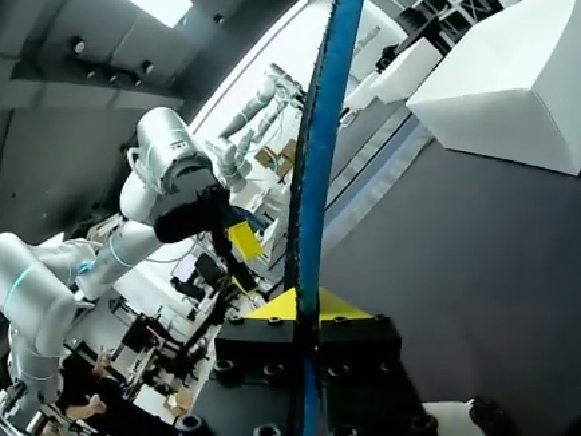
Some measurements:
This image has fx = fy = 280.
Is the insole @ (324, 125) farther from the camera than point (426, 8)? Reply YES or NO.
NO.
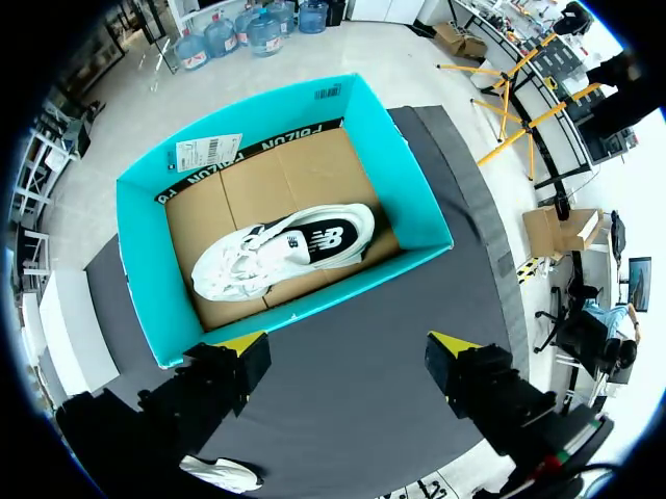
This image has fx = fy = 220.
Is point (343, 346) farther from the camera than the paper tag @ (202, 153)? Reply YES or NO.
YES.
